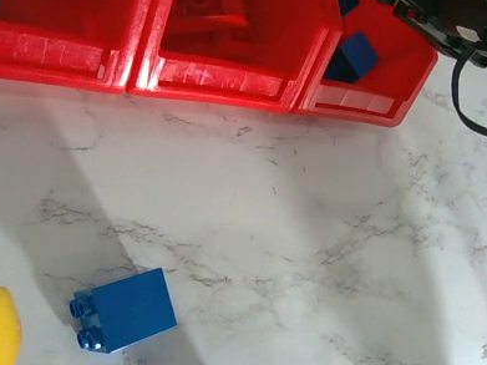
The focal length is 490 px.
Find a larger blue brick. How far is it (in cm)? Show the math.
Position in the image: (125, 308)
Edges: (79, 327), (169, 299)
Size in pixels = √((169 - 79)² + (327 - 299)²) = 94 px
True size ≈ 4.8 cm
Depth = focal length × true size / size in pixels = 490 × 4.8 / 94 = 25.0 cm
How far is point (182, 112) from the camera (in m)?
0.33
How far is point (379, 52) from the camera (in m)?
0.42
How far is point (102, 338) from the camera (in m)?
0.23
